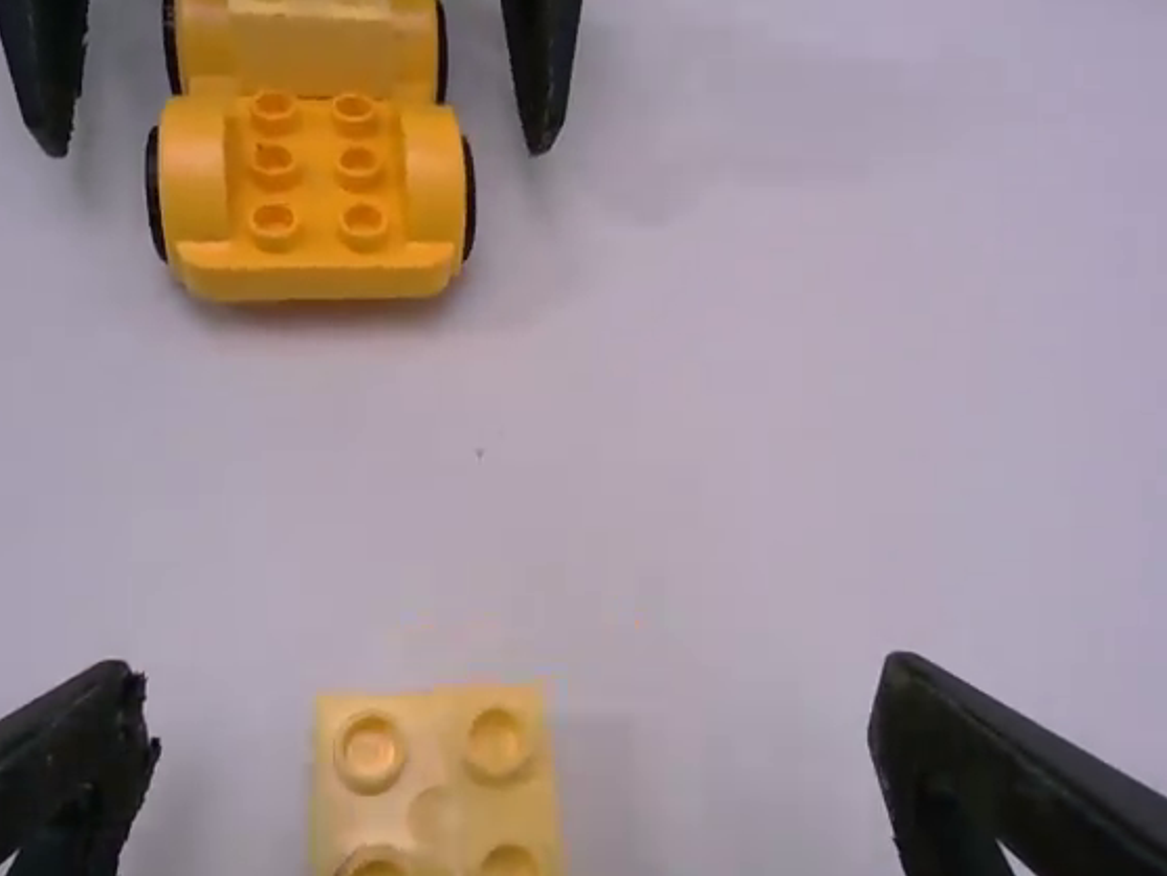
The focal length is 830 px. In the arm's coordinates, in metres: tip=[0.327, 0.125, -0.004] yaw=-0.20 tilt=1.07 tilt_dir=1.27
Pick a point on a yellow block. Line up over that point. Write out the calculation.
Yellow block: pixel (434, 740)
Where the gripper would land: (488, 737)
Offset right in the image ~ -0.007 m
Offset up in the image ~ 0.000 m
Image right, in the arm's axes = (cos(yaw), sin(yaw)) = (cos(-0.20), sin(-0.20)) = (0.980, -0.199)
Image up, in the arm's axes = (-sin(yaw), cos(yaw)) = (0.199, 0.980)
Move = offset right * image right + offset up * image up = -0.007 * (0.980, -0.199) + 0.000 * (0.199, 0.980) = (-0.007, 0.001) m
Goal = tip + move = (0.327, 0.125) + (-0.007, 0.001) = (0.320, 0.126) m
Length of the move = sqrt((-0.007)**2 + 0.001**2) = 0.007 m
Lined up before moving (within 0.02 m)? 0.007 < 0.02, so yes
